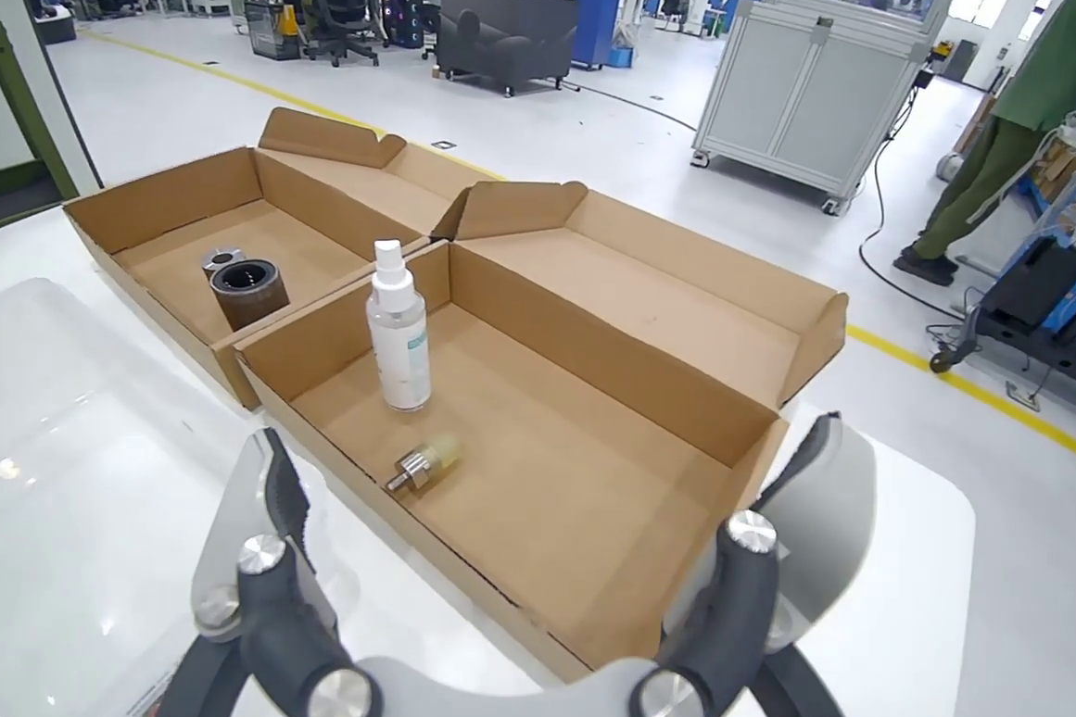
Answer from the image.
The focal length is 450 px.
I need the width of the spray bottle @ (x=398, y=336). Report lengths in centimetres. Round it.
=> 4 centimetres
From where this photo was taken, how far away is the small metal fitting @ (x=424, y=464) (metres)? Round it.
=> 0.31 metres
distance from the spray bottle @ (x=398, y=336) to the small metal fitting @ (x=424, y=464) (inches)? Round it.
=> 4 inches
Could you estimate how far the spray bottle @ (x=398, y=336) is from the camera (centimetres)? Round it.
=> 30 centimetres
